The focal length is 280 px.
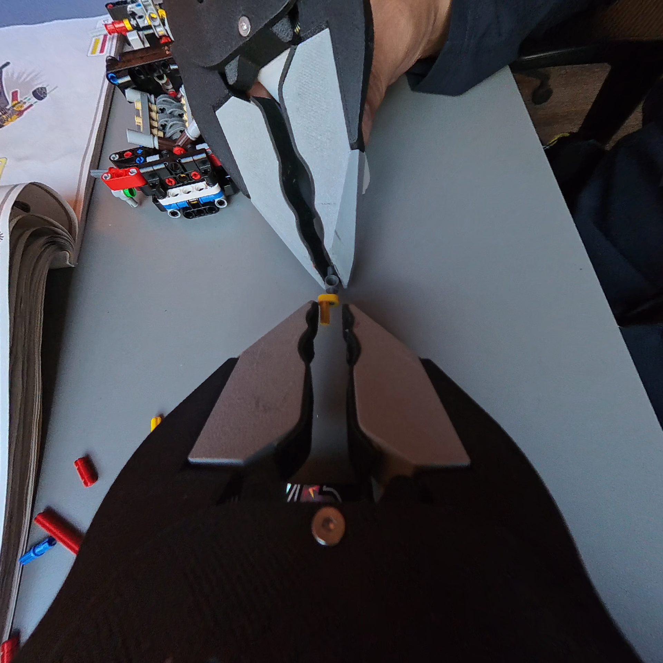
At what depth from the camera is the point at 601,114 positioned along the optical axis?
34.8cm

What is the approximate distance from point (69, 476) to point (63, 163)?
0.218 meters

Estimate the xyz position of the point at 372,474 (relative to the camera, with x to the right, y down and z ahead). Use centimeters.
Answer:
(1.1, 3.8, 7.4)

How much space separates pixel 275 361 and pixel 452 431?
57 mm

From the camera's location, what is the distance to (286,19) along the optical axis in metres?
0.108

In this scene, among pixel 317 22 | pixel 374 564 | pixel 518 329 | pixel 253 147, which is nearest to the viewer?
pixel 374 564

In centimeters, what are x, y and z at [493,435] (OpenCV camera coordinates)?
(4.1, 2.6, 7.0)

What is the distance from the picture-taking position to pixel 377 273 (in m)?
0.172

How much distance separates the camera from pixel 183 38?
12.2cm

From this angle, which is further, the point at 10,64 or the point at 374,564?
the point at 10,64

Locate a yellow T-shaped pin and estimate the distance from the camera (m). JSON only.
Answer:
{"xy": [325, 305], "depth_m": 0.145}

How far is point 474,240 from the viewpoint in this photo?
17.5cm

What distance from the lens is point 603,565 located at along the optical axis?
123 mm

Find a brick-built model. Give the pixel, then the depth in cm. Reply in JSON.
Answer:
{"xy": [168, 172], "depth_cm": 16.8}

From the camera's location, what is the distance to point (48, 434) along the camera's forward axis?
15.4 cm

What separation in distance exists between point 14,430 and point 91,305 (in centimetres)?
7.6

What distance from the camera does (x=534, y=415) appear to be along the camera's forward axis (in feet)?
0.468

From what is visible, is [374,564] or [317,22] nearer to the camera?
[374,564]

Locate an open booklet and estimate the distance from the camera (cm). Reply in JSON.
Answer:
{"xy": [46, 118], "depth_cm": 22.5}

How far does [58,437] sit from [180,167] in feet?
0.551
